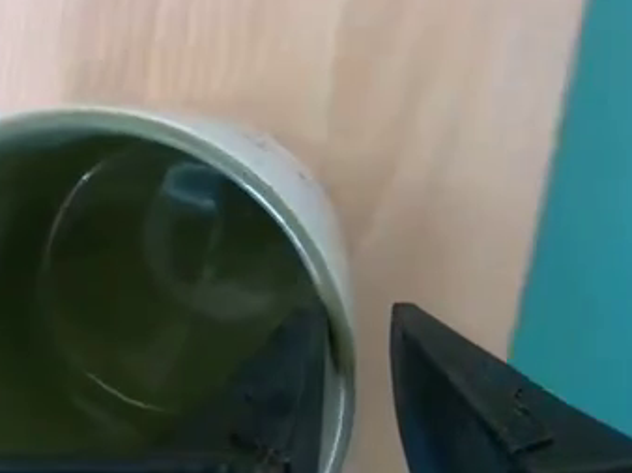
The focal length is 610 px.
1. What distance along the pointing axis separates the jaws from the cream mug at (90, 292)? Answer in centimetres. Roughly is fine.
Roughly 6cm
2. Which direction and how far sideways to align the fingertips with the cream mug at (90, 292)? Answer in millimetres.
71mm left
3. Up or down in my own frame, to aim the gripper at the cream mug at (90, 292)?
Down
